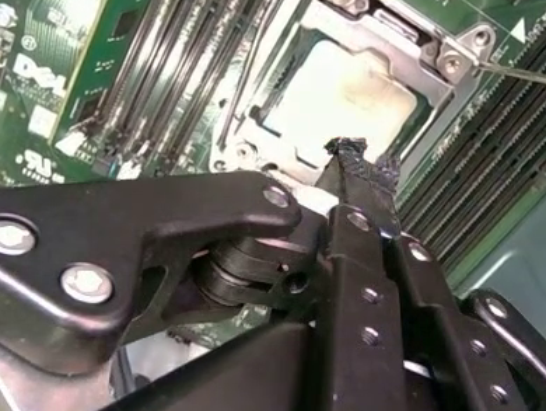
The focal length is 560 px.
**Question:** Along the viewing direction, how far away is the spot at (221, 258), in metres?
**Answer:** Approximately 0.107 metres

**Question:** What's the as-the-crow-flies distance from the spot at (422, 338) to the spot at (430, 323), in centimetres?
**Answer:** Approximately 0.3 centimetres

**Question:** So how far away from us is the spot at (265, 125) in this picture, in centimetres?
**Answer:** Approximately 21.0 centimetres

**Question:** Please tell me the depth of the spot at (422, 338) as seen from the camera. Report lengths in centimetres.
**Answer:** Approximately 9.7 centimetres

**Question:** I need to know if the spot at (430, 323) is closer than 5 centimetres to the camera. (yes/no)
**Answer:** No

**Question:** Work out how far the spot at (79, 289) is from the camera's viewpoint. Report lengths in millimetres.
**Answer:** Approximately 70 millimetres

